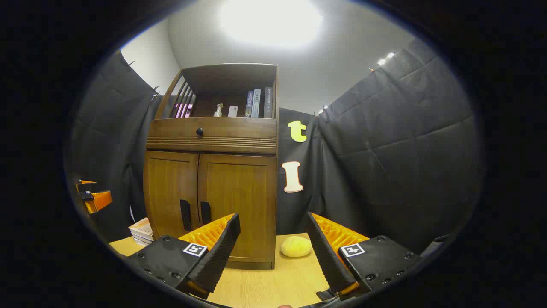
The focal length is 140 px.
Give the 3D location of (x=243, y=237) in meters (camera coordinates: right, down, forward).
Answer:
(-0.115, 0.344, 0.428)

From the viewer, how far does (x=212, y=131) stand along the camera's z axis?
0.467m

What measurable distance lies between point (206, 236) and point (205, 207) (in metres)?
0.390

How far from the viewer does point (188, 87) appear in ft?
2.224

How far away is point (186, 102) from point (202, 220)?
2.577 ft

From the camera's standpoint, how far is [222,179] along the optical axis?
1.475 ft

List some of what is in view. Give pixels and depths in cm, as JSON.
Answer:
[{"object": "cabinet", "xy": [213, 188], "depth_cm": 43.9}]

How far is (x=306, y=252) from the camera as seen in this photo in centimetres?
56.5

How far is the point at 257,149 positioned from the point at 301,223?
115.1cm

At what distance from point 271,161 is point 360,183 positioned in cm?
66.2

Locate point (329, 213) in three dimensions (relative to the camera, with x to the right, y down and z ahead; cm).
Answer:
(46.9, 53.8, 101.2)

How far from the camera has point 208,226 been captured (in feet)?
0.344

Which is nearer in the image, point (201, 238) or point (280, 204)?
point (201, 238)

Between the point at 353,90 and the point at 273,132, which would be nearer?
the point at 273,132

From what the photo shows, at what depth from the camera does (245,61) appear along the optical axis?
1135mm

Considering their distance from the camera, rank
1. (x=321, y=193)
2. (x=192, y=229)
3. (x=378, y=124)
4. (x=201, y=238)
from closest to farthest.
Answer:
(x=201, y=238) < (x=192, y=229) < (x=378, y=124) < (x=321, y=193)

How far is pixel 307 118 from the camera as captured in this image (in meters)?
1.572

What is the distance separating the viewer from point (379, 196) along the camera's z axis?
1.885 feet
